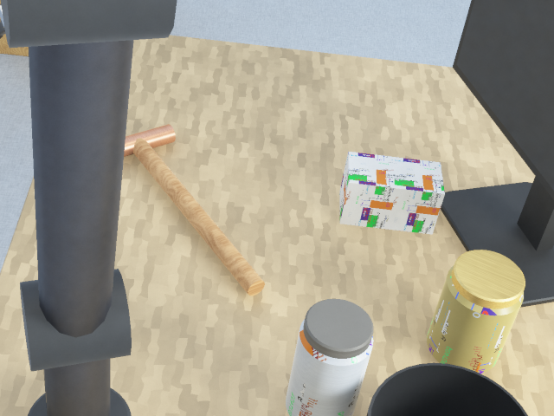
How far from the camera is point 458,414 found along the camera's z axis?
102.1 cm

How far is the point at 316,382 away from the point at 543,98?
0.49 m

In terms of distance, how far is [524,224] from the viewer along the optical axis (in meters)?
1.28

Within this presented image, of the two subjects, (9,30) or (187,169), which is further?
(187,169)

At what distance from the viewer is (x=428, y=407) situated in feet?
3.36

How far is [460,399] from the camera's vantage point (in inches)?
39.64

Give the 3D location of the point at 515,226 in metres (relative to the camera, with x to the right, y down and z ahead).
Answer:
(0.329, 0.026, 1.292)

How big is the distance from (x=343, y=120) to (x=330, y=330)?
578 mm

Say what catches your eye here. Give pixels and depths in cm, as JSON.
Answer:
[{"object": "jar", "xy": [476, 310], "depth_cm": 102.4}, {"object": "hammer", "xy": [190, 204], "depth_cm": 122.6}]

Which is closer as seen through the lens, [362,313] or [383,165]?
[362,313]

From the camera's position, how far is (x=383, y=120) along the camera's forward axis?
1.46m

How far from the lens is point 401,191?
4.021ft

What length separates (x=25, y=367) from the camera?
3.386 feet

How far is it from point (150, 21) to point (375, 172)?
0.76 m

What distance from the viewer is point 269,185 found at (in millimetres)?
1313

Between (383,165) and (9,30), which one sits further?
(383,165)

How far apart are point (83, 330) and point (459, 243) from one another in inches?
24.52

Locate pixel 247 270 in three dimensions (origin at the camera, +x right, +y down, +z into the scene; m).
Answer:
(-0.037, 0.077, 1.147)
